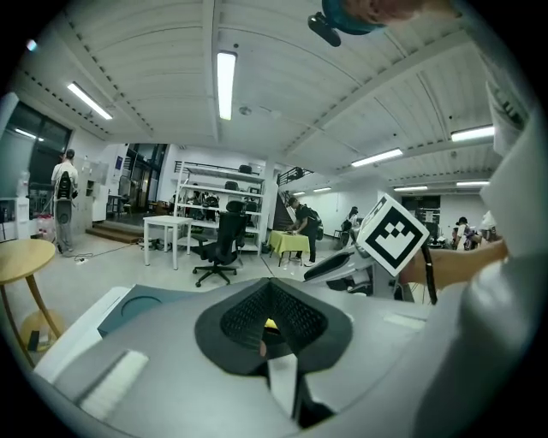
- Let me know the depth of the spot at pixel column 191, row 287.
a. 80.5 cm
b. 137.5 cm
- b.
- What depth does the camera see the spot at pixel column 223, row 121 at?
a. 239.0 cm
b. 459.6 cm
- a.
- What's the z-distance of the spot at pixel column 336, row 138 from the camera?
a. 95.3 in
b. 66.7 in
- a.
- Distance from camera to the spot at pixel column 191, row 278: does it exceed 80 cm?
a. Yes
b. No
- a.
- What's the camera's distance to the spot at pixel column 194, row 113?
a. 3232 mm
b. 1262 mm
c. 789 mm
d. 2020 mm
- d.
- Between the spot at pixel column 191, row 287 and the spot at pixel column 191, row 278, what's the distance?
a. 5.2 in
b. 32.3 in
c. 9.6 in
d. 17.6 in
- c.
